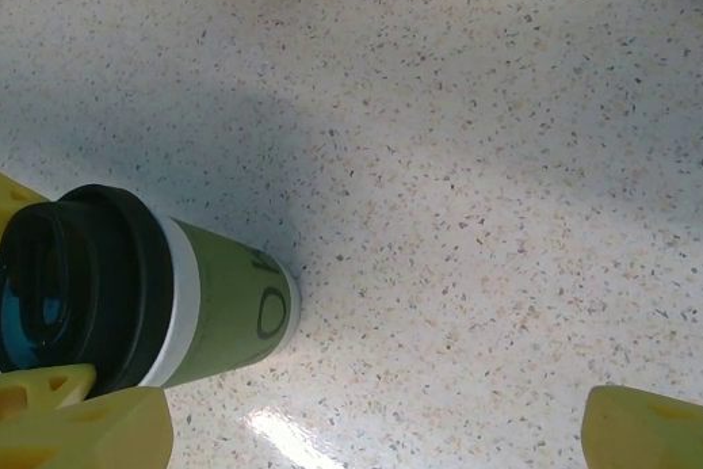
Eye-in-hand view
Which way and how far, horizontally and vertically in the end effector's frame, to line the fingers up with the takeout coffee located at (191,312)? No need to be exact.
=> 7 centimetres left / 5 centimetres down
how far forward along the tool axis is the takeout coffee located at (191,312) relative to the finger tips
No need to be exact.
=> 10 centimetres
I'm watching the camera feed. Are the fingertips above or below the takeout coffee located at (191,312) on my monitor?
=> below
